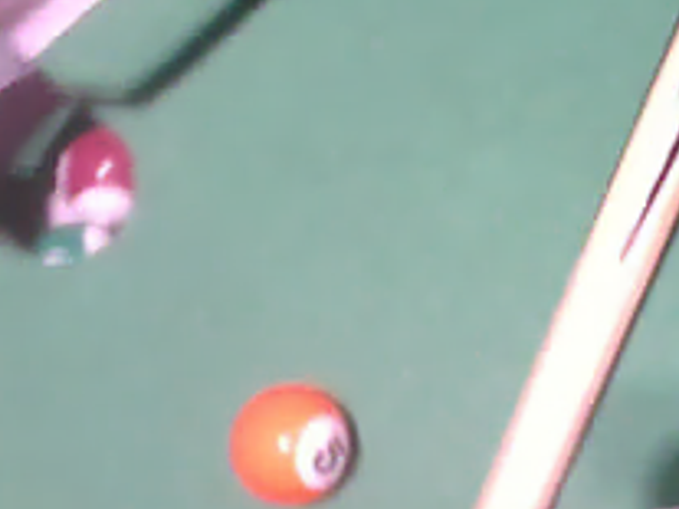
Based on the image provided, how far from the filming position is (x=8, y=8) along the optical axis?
408mm

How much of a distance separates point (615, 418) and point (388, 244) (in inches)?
2.57

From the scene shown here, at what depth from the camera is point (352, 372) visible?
34.0 cm

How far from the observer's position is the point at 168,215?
34.6 centimetres

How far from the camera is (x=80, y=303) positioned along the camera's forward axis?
1.135ft

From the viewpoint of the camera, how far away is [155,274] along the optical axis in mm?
345

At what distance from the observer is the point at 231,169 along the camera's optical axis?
0.346 meters

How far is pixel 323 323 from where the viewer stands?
0.341 metres

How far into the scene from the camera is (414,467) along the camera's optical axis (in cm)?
33.7

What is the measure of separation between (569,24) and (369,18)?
0.153 feet

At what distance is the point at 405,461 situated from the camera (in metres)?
0.337

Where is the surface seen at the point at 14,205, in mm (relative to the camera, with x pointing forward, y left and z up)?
(361, 76, 12)

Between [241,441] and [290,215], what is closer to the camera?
[241,441]

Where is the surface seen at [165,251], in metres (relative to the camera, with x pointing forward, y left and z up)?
(0.345, 0.040, 0.001)

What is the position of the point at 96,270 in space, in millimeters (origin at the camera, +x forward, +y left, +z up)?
(346, 55, -4)

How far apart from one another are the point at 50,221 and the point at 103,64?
0.051 metres

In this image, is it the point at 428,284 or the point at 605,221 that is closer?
the point at 605,221

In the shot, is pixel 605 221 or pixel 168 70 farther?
pixel 168 70

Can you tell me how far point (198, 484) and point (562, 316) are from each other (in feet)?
0.300
